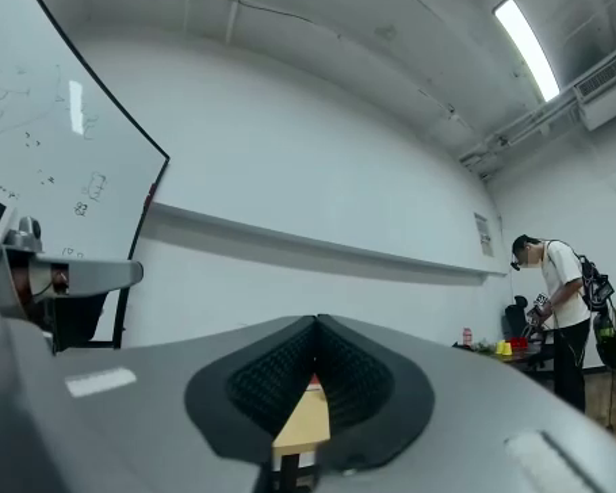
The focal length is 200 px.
- Between pixel (367, 126) and pixel (313, 241), what's closest to the camera?
- pixel (313, 241)
- At what distance from the camera does pixel (316, 69) appear? Report lengths in feet.
- 4.9 ft
- Camera-to-pixel (329, 241) range? Report lengths in feet.
- 3.8 ft
- Depth-wise, how much farther is pixel (479, 106) than pixel (379, 256)? Report lengths in feet.
- 0.7 ft
- Let me know the depth of pixel (386, 50). Report lengths in feet.
- 4.3 ft
